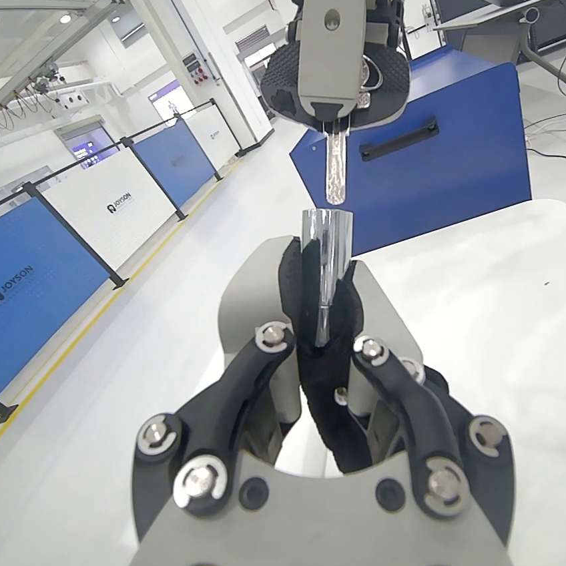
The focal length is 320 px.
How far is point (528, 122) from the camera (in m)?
2.26
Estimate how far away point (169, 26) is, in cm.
452.3
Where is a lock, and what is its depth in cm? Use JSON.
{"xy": [328, 259], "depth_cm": 11.2}
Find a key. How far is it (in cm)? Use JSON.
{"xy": [335, 169], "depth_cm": 12.2}
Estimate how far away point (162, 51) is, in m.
4.64
